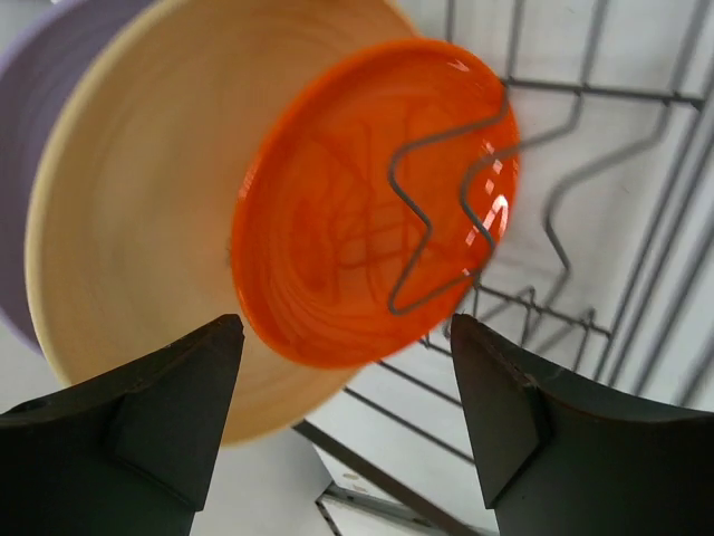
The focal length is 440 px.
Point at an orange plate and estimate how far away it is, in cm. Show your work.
Location: (335, 223)
Endpoints: (277, 352), (471, 54)
Apparent span = sqrt((471 - 277)^2 + (352 - 54)^2) = 356 px
True span ≈ 14.0 cm
Depth = focal length * true span / apparent span = 440 * 14.0 / 356 = 17.3 cm
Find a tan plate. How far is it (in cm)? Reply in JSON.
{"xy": [145, 223], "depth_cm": 14.5}
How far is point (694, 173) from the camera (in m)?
0.18
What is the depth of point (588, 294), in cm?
22.7
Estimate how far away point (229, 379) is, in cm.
13.6
